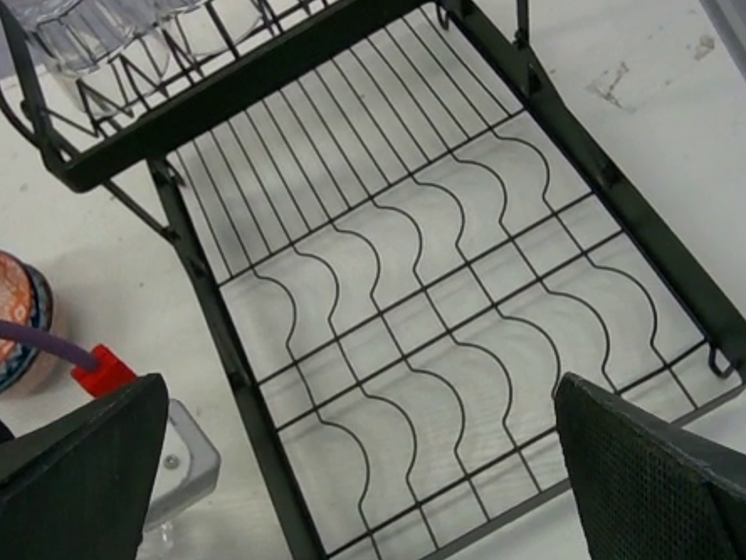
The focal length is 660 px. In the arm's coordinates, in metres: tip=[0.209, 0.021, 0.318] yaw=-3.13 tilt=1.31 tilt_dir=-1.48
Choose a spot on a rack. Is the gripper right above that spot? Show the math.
Rack: pixel (409, 244)
Where the gripper would land: (489, 508)
Error right in the image: about -0.046 m
Error up in the image: about 0.188 m
Image right, in the arm's axes = (cos(yaw), sin(yaw)) = (cos(-3.13), sin(-3.13)) = (-1.000, -0.012)
Image up, in the arm's axes = (-sin(yaw), cos(yaw)) = (0.012, -1.000)
Move = error right * image right + error up * image up = -0.046 * (-1.000, -0.012) + 0.188 * (0.012, -1.000) = (0.048, -0.187) m
Target = tip + move = (0.209, 0.021) + (0.048, -0.187) = (0.257, -0.166) m
Length of the move = sqrt(0.048^2 + (-0.187)^2) = 0.193 m
Lined up (within 0.02 m)? 0.193 >= 0.02, so no
